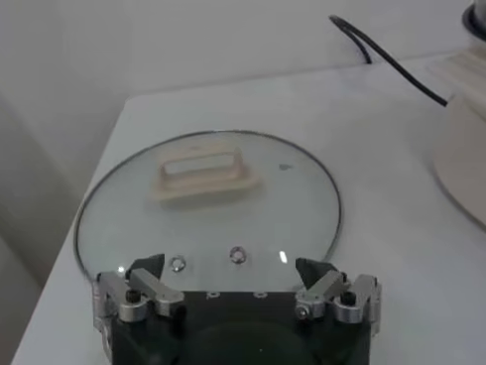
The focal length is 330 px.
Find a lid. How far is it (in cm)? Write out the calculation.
Position in the image: (219, 199)
Edge pixels: (80, 211), (340, 211)
Apparent span = 340 - 80 = 260 px
Actual span: about 27.8 cm
Depth = focal length * actual span / apparent span = 330 * 27.8 / 260 = 35.3 cm
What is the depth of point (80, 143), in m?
0.66
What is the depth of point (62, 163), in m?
0.69
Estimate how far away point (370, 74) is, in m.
0.56
